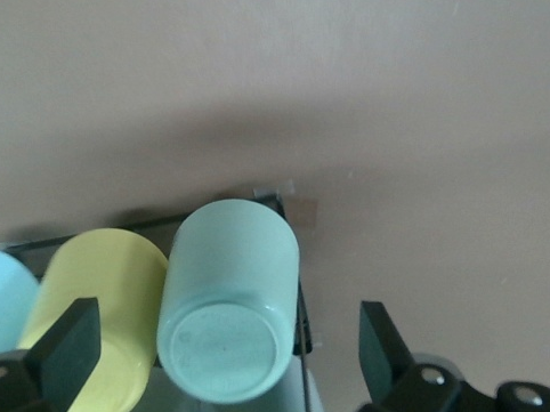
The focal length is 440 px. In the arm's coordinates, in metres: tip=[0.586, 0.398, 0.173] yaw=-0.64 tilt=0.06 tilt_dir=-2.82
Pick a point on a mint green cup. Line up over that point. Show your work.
Mint green cup: at (231, 288)
Spot straight below the gripper: (239, 277)
Gap right in the image: about -0.003 m
Gap up in the image: about -0.002 m
Image right, in the arm's axes = (cos(yaw), sin(yaw)) = (cos(-0.64), sin(-0.64)) = (0.802, -0.597)
Image up, in the arm's axes = (-sin(yaw), cos(yaw)) = (0.597, 0.802)
Move = gap right * image right + gap up * image up = -0.003 * (0.802, -0.597) + (-0.002) * (0.597, 0.802) = (-0.004, 0.000) m
New position = tip + move = (0.586, 0.398) + (-0.004, 0.000) = (0.582, 0.398) m
Distance to move = sqrt((-0.004)^2 + 0.000^2) = 0.004 m
Lined up to begin with (within 0.02 m)? 0.004 < 0.02, so yes
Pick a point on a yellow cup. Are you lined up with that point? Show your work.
Yellow cup: at (116, 267)
Spot straight below the gripper: (239, 277)
Gap right in the image: about -0.068 m
Gap up in the image: about -0.013 m (measured in the arm's xy plane; from this camera angle, the point appears above the landing spot)
Image right, in the arm's axes = (cos(yaw), sin(yaw)) = (cos(-0.64), sin(-0.64)) = (0.802, -0.597)
Image up, in the arm's axes = (-sin(yaw), cos(yaw)) = (0.597, 0.802)
Move = gap right * image right + gap up * image up = -0.068 * (0.802, -0.597) + (-0.013) * (0.597, 0.802) = (-0.062, 0.030) m
New position = tip + move = (0.586, 0.398) + (-0.062, 0.030) = (0.524, 0.428) m
Distance to move = sqrt((-0.062)^2 + 0.030^2) = 0.069 m
Lined up (within 0.02 m)? 0.069 >= 0.02, so no
